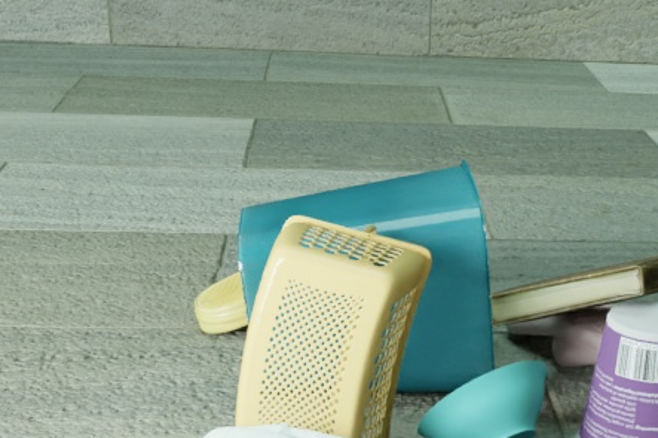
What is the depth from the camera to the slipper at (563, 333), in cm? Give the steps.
Edge pixels: (507, 332), (607, 312)
Real size parallel to the image plane ~ 10.2 cm
Apparent size = sqrt((607 - 507)**2 + (332 - 312)**2) = 102 px
Focal length ~ 1360 px
Depth = focal length * real size / apparent size = 1360 * 10.2 / 102 = 136.0 cm
